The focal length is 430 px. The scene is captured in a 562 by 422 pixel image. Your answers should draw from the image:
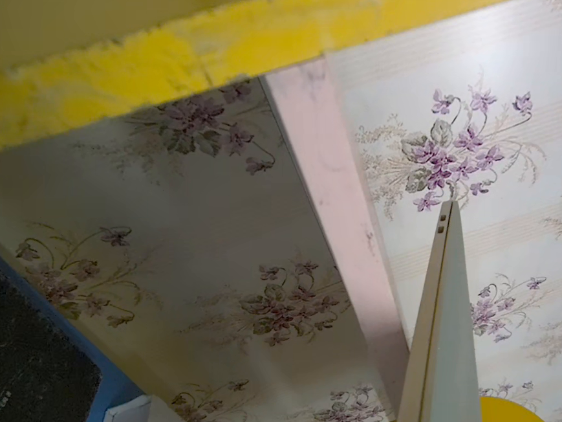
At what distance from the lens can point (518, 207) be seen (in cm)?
42.1

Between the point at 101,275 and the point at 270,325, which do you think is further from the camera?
the point at 270,325

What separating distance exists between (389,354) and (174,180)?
30.0cm

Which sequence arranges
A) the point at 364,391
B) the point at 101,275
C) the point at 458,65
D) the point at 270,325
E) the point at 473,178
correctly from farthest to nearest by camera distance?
the point at 364,391, the point at 270,325, the point at 101,275, the point at 473,178, the point at 458,65

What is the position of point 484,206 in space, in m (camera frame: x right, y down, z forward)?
(0.210, -0.006, 0.420)

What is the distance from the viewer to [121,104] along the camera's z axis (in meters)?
0.095

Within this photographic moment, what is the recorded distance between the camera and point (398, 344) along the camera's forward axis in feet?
0.437

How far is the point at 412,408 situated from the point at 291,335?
43.6 centimetres

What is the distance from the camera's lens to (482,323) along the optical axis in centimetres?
52.1

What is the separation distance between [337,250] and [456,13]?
0.192ft

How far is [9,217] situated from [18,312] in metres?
0.106

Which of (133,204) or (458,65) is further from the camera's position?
(133,204)

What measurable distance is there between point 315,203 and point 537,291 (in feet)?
1.656

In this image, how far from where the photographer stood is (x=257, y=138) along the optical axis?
38.4 cm

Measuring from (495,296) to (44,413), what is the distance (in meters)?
0.441

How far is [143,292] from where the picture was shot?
0.471 metres

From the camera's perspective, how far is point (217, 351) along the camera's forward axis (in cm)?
52.3

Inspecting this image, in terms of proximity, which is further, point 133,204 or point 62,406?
point 133,204

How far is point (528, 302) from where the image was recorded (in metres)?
0.500

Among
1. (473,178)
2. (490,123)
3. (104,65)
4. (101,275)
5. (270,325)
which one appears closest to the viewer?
(104,65)

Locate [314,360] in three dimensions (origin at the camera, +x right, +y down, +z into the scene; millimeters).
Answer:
(43, 175, 545)

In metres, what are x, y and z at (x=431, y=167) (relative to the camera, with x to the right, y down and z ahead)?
(0.142, -0.040, 0.398)

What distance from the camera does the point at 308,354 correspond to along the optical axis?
538 millimetres
